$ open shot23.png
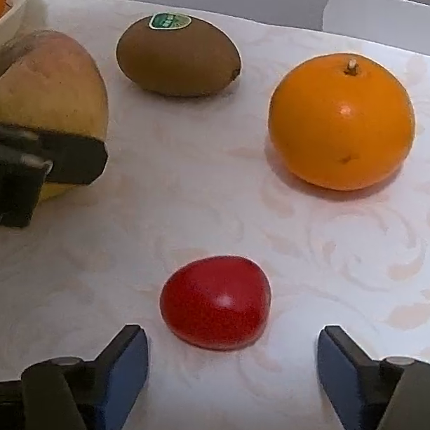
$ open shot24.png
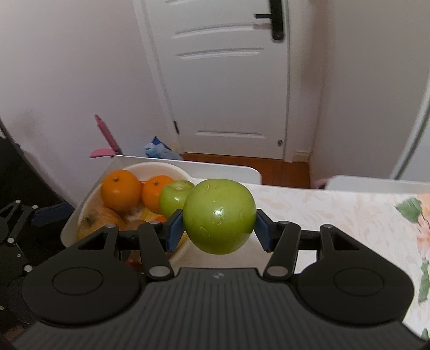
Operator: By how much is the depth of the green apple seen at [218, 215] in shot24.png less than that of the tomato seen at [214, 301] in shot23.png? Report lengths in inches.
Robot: 1.8
